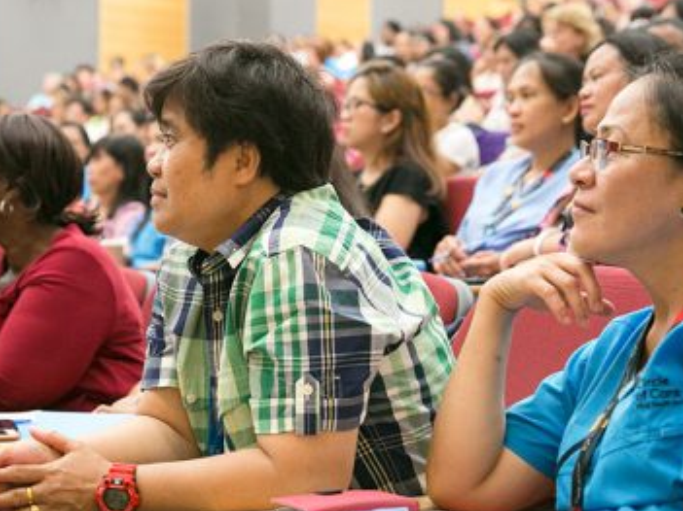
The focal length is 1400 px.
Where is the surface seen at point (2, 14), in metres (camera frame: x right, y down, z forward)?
(-3.25, -2.32, 13.30)

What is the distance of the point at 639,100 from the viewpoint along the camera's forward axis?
4.77 feet

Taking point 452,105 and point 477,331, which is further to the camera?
point 452,105

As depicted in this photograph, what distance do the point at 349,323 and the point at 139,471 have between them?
30cm

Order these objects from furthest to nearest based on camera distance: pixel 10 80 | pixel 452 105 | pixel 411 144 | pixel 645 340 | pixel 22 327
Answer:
pixel 10 80 → pixel 452 105 → pixel 411 144 → pixel 22 327 → pixel 645 340

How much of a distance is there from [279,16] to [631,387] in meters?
12.2

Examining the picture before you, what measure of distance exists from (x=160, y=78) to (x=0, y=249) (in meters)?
1.16

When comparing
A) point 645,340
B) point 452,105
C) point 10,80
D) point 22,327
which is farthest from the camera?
point 10,80

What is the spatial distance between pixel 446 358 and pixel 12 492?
0.57 metres

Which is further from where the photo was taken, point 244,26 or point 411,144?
point 244,26

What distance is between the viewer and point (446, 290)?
241 centimetres

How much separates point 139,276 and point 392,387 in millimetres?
1554

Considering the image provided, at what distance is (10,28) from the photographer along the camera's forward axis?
13.3 meters

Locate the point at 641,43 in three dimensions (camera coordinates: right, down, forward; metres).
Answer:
(0.66, -0.47, 3.16)

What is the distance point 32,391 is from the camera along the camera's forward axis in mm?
2519

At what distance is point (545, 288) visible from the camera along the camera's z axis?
5.05ft

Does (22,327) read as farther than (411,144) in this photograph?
No

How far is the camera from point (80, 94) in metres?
10.4

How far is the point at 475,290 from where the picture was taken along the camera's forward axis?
2.72 metres

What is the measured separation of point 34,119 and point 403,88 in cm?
123

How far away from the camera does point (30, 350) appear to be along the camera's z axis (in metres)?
2.50

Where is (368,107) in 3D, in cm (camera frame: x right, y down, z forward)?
(7, -39, 372)

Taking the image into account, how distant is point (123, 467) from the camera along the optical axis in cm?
161
